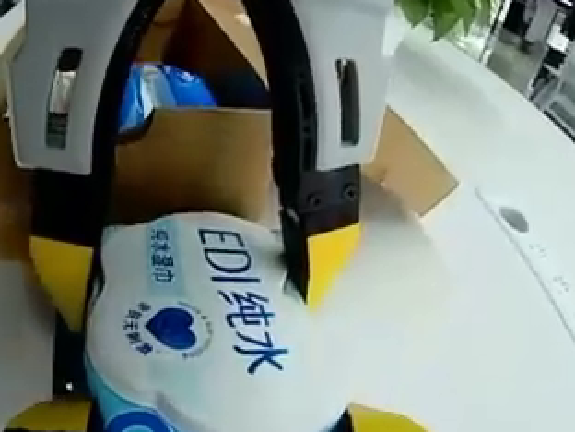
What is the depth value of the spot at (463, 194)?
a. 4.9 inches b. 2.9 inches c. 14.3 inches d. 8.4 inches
c.
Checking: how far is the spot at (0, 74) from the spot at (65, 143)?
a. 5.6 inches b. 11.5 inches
a.
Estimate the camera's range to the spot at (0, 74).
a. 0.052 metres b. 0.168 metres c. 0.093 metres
b.
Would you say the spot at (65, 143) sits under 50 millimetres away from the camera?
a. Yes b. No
b.
